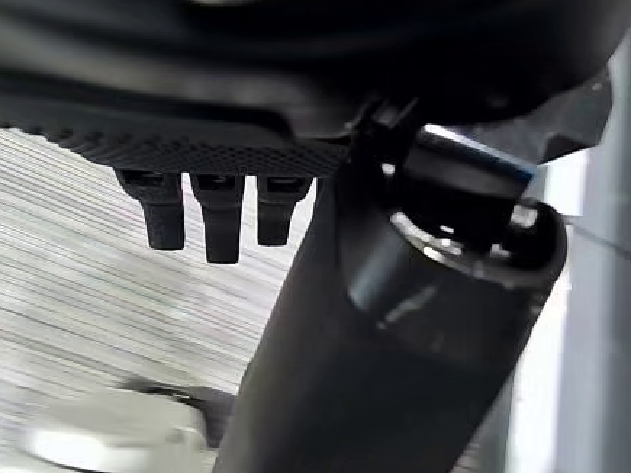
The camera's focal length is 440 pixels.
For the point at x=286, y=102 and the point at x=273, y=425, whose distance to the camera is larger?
the point at x=273, y=425
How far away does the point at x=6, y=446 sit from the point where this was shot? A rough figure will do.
around 48 cm
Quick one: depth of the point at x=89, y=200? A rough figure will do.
around 57 cm
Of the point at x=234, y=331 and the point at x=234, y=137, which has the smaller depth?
the point at x=234, y=137
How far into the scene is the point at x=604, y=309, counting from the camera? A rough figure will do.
around 62 cm
